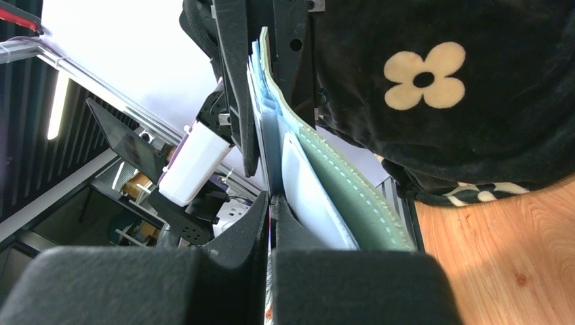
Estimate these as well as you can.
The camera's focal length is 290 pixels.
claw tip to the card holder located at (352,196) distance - 0.065 m.
